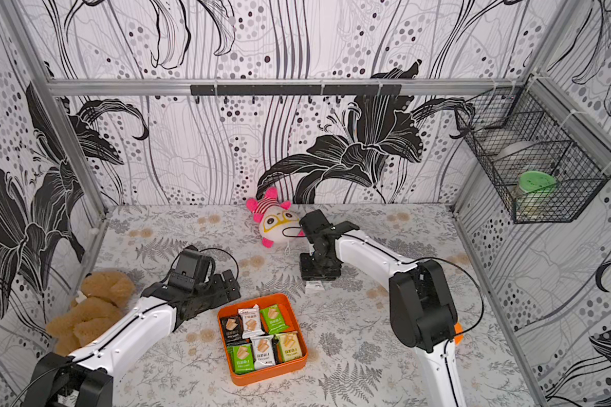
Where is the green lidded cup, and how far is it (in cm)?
(534, 190), 73.2 cm
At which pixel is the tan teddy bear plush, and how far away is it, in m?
(104, 292), 0.930 m
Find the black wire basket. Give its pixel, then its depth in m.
(544, 164), 0.826 m
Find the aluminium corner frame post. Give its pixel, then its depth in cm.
(60, 122), 99.5 cm
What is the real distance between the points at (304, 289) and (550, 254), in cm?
58.8
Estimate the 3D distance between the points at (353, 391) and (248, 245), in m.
0.500
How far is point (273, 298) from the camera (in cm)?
100.8
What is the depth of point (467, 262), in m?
1.101
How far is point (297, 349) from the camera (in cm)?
89.7
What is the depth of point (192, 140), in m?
1.079
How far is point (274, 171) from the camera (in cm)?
118.1
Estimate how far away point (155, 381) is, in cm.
88.4
